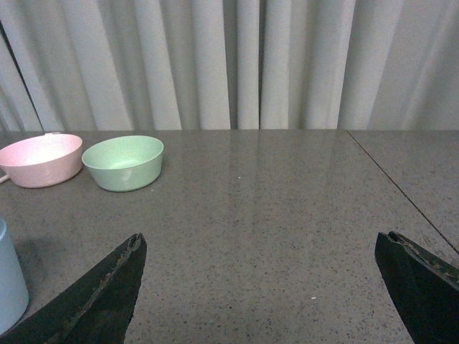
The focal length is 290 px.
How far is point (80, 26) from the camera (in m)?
0.530
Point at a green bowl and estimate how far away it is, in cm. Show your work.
Location: (134, 171)
Opposite edges: (84, 163), (161, 163)
Apparent span = 161 - 84 = 77 px
Actual span ≈ 10.8 cm
Distance from the camera = focal length × actual span / apparent span = 290 × 10.8 / 77 = 40.7 cm
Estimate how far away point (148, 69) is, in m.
0.571
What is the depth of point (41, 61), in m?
0.586
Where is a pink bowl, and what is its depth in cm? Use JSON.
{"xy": [45, 166], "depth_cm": 40.1}
